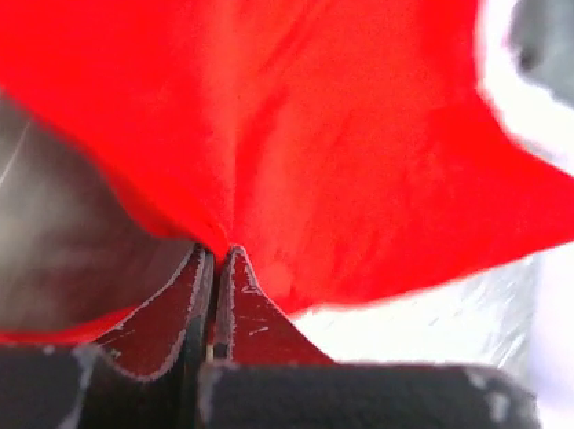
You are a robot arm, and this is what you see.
Distance of the cloth at pixel [260, 92] from the lens? Use a full sentence.
Answer: The cloth at pixel [260, 92] is at a depth of 354 millimetres.
which is deeper the surface at [51, 241] or the surface at [336, 4]
Use a full sentence.
Answer: Seen from the camera, of the surface at [51, 241] and the surface at [336, 4] the further one is the surface at [336, 4].
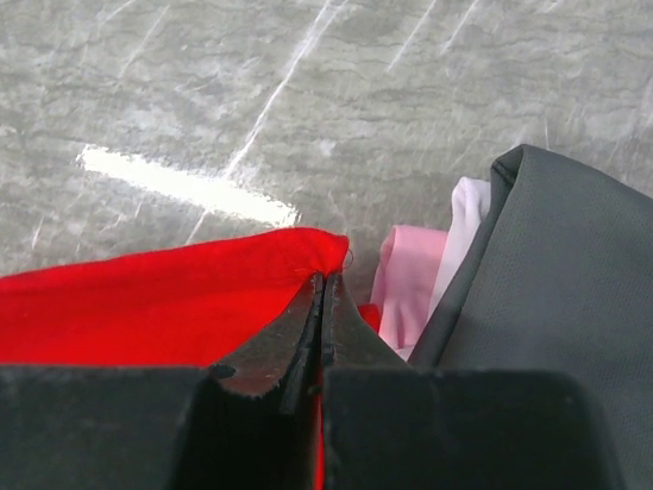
Distance of the surface at [224, 344] from the lens? Tell me briefly.
Answer: The surface at [224, 344] is at a depth of 225 millimetres.
which is deeper the red t-shirt at pixel [132, 303] or the surface at [648, 324]
Use a full sentence.
Answer: Seen from the camera, of the red t-shirt at pixel [132, 303] and the surface at [648, 324] the further one is the red t-shirt at pixel [132, 303].
